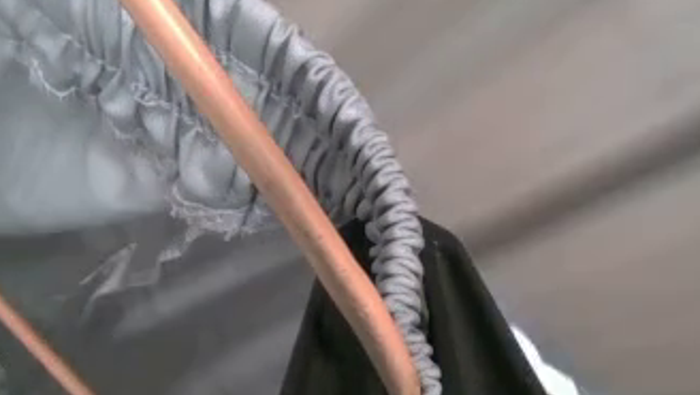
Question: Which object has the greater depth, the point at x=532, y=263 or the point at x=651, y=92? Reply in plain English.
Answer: In terms of distance to the camera, between the point at x=532, y=263 and the point at x=651, y=92 the larger belongs to the point at x=532, y=263.

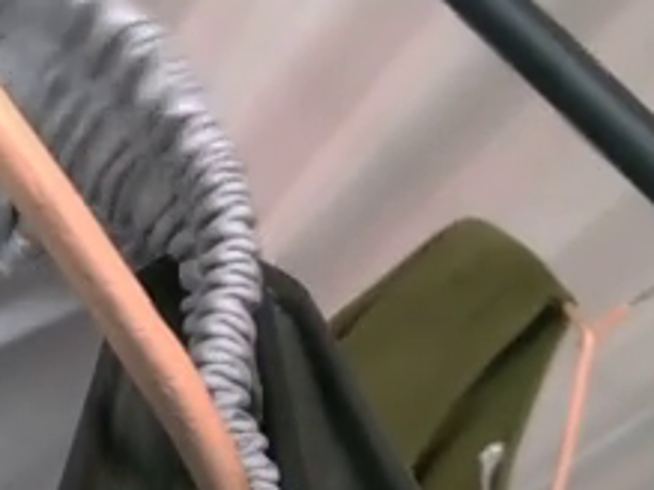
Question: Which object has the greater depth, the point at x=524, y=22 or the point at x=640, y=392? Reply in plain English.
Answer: In terms of distance to the camera, between the point at x=524, y=22 and the point at x=640, y=392 the larger belongs to the point at x=640, y=392.

